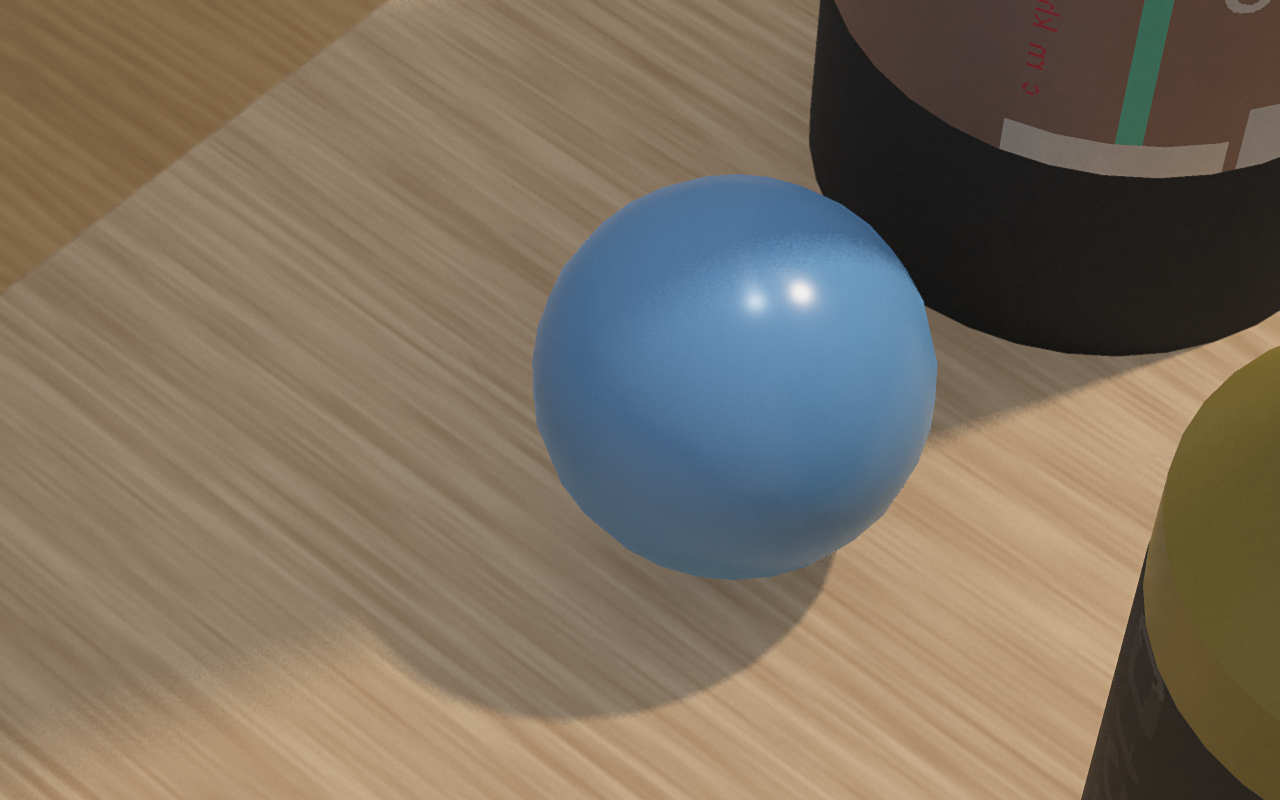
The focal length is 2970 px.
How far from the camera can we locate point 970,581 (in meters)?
0.42

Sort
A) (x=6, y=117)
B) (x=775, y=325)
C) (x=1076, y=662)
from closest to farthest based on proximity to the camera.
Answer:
(x=775, y=325)
(x=1076, y=662)
(x=6, y=117)

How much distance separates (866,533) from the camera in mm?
427

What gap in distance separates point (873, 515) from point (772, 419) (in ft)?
0.09

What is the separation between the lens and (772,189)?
0.40 meters

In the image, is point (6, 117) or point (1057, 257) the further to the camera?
point (6, 117)

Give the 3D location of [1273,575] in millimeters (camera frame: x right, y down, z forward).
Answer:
(63, 17, 294)

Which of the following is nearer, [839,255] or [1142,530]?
[839,255]

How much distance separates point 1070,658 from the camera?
0.41 m

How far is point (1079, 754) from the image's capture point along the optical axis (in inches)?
15.92

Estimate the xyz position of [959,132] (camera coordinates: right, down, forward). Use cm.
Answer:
(4.5, -3.8, 42.2)

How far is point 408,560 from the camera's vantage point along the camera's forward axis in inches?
16.62

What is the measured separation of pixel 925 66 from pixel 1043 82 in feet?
0.06

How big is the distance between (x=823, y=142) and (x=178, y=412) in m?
0.11

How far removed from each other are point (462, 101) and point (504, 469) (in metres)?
0.07

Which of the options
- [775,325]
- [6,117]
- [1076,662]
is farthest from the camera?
[6,117]

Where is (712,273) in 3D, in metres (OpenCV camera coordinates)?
(0.009, -0.016, 0.384)

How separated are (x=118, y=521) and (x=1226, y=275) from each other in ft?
0.54

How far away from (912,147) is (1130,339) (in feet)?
0.15

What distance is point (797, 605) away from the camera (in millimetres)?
419

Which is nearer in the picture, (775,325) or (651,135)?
(775,325)

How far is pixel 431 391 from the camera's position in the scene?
1.447ft

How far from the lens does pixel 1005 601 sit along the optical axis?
1.377 feet
